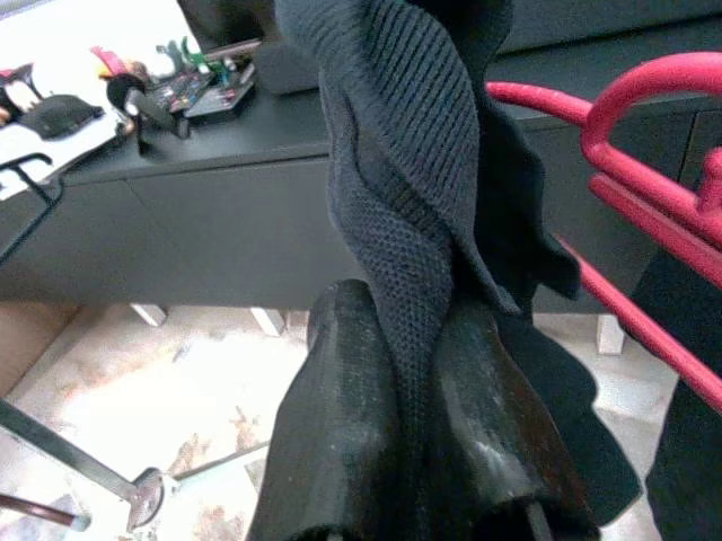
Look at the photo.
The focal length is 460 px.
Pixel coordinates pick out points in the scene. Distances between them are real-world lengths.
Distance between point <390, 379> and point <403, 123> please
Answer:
4 cm
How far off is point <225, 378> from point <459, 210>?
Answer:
105 cm
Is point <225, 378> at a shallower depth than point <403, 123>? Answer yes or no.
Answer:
No
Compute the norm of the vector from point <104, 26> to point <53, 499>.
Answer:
99 cm
